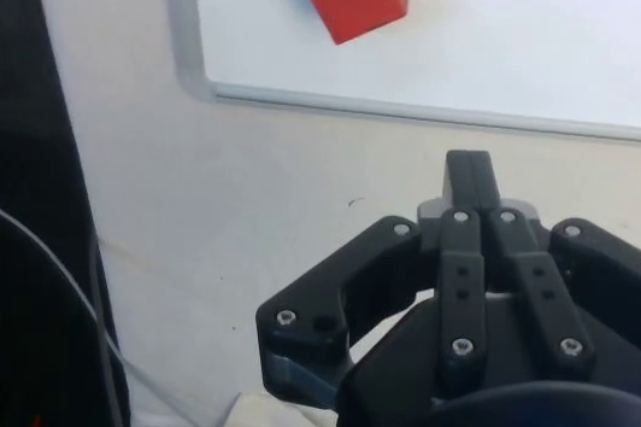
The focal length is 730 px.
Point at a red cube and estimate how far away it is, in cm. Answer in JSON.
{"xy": [351, 11], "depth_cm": 43.3}
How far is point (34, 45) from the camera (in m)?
1.199
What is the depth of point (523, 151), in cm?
56.9
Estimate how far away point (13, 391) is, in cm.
109.1
